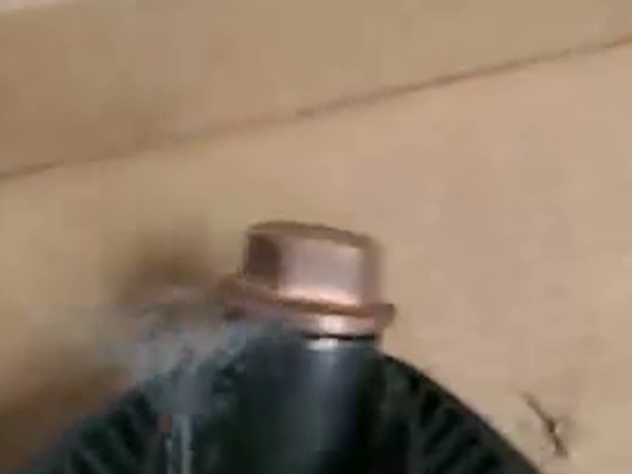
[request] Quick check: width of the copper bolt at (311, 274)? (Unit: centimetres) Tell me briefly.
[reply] The width across the copper bolt at (311, 274) works out to 1.6 cm.
